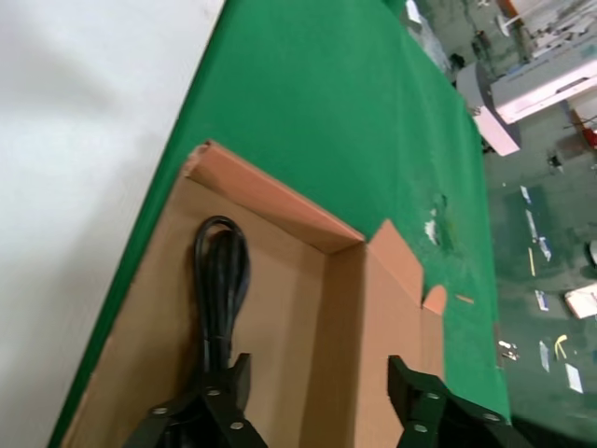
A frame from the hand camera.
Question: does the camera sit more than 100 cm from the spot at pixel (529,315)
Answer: Yes.

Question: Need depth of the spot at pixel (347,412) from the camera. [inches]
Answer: 11.4 in.

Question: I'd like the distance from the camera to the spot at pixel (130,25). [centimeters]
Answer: Looks like 30.7 cm.

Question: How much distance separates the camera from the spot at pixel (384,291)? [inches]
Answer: 14.6 in.

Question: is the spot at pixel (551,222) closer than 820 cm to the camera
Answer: Yes.

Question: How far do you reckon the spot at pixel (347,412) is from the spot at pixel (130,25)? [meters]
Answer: approx 0.367 m

